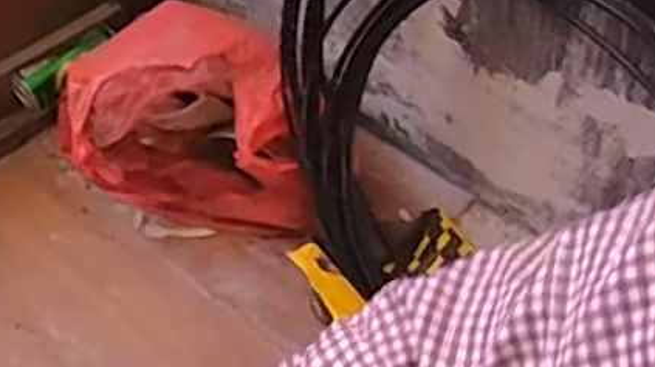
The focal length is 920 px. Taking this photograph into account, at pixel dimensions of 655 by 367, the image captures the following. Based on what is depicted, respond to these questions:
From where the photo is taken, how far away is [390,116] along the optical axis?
1.37 metres

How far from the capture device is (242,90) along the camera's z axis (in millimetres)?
1222

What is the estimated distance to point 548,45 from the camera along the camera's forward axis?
1.02 metres

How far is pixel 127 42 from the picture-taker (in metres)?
1.30

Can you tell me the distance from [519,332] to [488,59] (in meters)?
0.85

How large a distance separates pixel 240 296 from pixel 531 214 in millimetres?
414

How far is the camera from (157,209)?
1.35 meters

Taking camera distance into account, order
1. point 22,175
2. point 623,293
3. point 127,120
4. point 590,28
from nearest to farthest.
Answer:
point 623,293, point 590,28, point 127,120, point 22,175

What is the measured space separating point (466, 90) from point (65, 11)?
0.70 meters

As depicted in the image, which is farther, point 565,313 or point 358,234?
point 358,234

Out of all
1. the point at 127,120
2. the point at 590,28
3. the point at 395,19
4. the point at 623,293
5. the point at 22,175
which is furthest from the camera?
the point at 22,175

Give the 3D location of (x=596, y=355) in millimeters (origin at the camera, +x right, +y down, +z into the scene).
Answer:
(86, 55, 287)

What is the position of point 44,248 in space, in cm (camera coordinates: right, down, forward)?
(-39.9, 9.2, 135.1)

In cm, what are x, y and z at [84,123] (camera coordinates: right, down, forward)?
(-31.6, -7.9, 124.4)

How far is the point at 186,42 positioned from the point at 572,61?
1.717 feet

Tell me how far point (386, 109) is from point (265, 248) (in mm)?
271

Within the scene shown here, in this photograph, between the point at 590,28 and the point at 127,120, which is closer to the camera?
the point at 590,28

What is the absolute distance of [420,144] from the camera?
136.2 cm

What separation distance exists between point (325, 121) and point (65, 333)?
437mm

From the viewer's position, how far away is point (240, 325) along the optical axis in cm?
124.2

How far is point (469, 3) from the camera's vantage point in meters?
1.09

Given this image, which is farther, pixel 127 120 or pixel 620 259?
pixel 127 120

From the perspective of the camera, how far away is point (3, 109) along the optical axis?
1.49 meters
